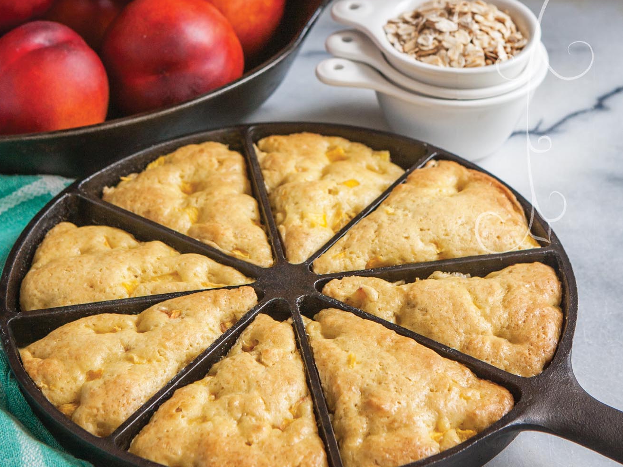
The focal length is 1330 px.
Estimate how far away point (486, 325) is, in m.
0.55
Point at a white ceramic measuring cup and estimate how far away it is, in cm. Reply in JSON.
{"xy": [439, 112], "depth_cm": 66.0}
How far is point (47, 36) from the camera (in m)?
0.66
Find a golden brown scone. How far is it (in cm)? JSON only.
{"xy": [471, 312], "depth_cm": 55.6}
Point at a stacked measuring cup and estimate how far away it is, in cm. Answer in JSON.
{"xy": [435, 86], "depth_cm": 65.8}
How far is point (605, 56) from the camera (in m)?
0.78
